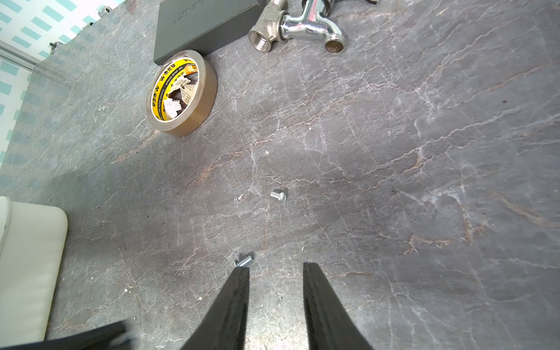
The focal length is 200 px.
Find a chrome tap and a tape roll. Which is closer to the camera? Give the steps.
Chrome tap: pixel (277, 27), depth ≈ 19.6 cm
Tape roll: pixel (187, 62), depth ≈ 25.4 cm
Depths: 19.6 < 25.4
Closer to the camera: chrome tap
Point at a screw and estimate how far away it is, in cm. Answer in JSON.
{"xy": [277, 193], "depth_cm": 17.1}
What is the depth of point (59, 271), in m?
0.288
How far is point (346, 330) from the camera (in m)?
0.061
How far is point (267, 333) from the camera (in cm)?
15.3
